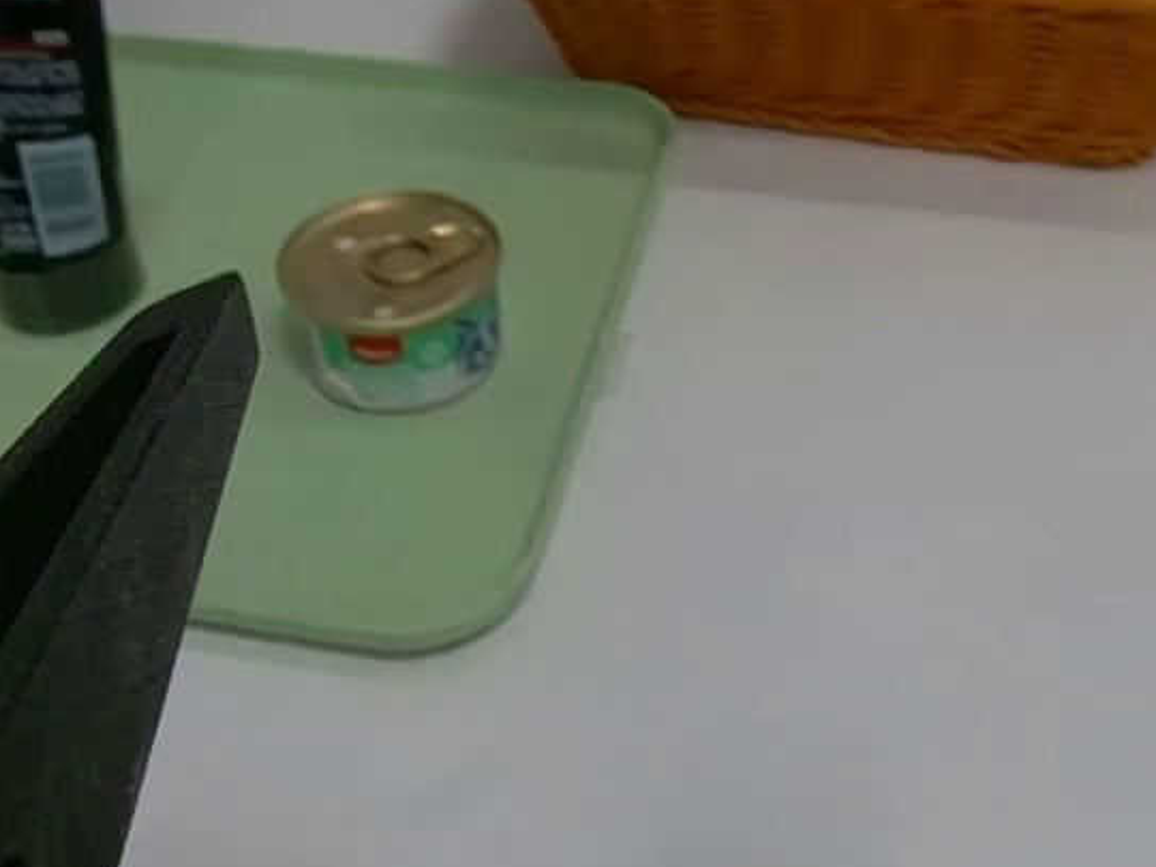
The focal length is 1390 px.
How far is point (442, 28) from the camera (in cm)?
58.5
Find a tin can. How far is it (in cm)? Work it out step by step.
Position in the image: (386, 264)
Opposite edges: (290, 300), (497, 300)
Span in pixels = 497 − 290 = 207 px
Physical span ≈ 5.8 cm
Depth = focal length × physical span / span in pixels = 1390 × 5.8 / 207 = 38.9 cm
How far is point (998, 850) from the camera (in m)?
0.31
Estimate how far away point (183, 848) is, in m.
0.31
